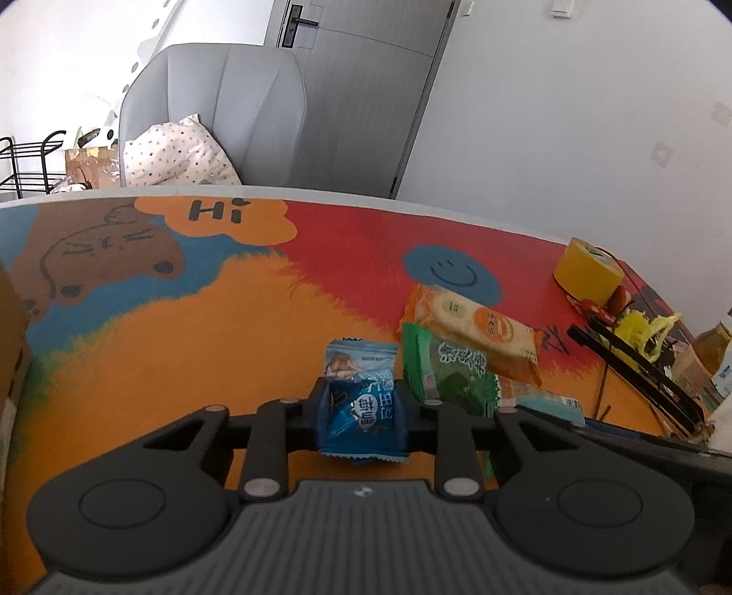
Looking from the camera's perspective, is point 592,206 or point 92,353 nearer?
point 92,353

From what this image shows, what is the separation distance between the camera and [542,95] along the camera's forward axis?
809 millimetres

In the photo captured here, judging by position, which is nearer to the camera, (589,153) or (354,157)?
(589,153)

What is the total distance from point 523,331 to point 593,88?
894 mm

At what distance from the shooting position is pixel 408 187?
5.805 feet

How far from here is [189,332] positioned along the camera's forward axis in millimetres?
177

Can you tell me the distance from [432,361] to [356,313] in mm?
73

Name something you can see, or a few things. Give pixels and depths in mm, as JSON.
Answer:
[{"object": "colourful desk", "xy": [137, 357], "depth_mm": 154}, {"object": "blue snack packet", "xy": [361, 398], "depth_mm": 131}]

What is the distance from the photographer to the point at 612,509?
0.04 meters

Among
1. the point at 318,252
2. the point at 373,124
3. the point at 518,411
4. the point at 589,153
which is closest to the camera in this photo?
the point at 518,411

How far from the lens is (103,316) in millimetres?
165

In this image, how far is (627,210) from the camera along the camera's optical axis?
589 mm

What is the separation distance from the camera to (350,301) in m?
0.23

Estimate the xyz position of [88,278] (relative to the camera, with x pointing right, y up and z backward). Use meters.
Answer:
(-0.193, 0.020, -0.182)

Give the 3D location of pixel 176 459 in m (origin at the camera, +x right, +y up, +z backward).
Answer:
(-0.042, -0.034, -0.063)

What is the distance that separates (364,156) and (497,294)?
1661 mm

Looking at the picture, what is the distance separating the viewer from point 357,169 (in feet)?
5.83

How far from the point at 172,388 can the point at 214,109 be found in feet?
2.65
